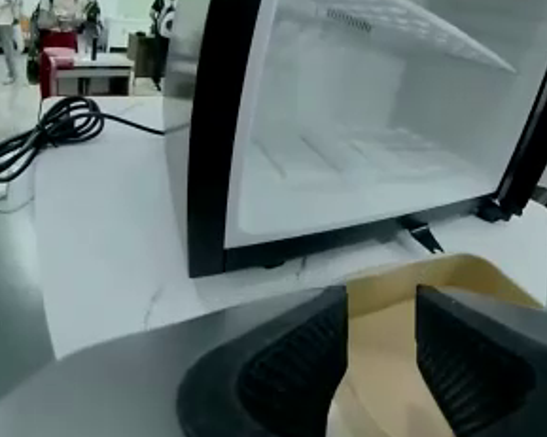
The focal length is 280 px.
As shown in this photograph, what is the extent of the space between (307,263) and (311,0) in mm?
292

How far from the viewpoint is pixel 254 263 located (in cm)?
20.6

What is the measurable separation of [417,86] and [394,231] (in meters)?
0.30

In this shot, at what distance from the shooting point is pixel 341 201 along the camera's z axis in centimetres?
23.8

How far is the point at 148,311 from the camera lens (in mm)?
198

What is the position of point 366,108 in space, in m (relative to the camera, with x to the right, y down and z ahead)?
(0.138, -0.169, 0.405)

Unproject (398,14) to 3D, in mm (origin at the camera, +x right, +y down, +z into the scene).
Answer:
(97, -176, 188)

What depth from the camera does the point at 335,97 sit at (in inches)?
14.82

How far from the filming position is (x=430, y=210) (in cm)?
26.4

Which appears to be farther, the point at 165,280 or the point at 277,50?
the point at 277,50

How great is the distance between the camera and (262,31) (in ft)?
0.37

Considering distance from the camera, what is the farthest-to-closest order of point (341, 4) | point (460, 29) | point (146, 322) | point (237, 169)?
point (460, 29) > point (341, 4) > point (146, 322) > point (237, 169)

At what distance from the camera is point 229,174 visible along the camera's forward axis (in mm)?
154

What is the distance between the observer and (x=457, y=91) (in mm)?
343

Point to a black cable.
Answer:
[38,140]

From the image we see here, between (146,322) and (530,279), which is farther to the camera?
(530,279)

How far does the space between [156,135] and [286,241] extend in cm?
29.1

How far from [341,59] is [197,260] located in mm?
318
